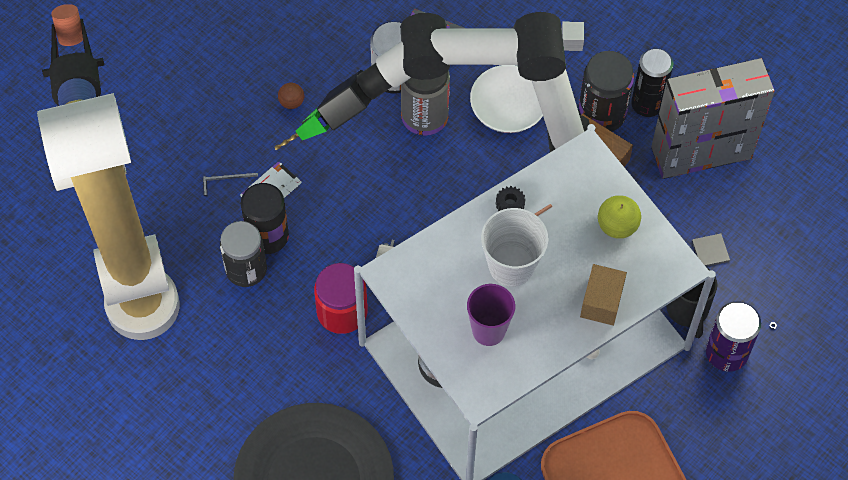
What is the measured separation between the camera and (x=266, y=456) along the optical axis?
2812mm

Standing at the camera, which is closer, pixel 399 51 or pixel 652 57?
pixel 399 51

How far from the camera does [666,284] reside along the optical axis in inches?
104.45

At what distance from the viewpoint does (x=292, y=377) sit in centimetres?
287.6

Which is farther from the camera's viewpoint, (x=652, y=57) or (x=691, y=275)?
(x=652, y=57)

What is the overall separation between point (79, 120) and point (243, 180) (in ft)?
2.611

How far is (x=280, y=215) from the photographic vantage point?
2873 millimetres

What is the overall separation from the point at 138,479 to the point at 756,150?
110.6 cm

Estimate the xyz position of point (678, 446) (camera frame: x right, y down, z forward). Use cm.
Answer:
(38.0, 30.8, 283.1)

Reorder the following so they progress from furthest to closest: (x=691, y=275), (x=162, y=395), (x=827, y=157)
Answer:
(x=827, y=157)
(x=162, y=395)
(x=691, y=275)

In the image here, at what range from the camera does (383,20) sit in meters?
3.156

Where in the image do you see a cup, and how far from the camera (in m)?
(513, 245), 2.672 m

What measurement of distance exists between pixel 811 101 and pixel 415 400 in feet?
2.725

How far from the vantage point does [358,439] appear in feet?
9.257

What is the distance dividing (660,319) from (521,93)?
451 mm

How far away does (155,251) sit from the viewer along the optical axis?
2771 millimetres

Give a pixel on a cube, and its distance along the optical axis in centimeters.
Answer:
(573, 36), 310.3 centimeters

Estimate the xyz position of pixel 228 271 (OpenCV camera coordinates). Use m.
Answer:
(-0.299, 0.048, 2.907)

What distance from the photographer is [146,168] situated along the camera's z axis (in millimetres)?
3032
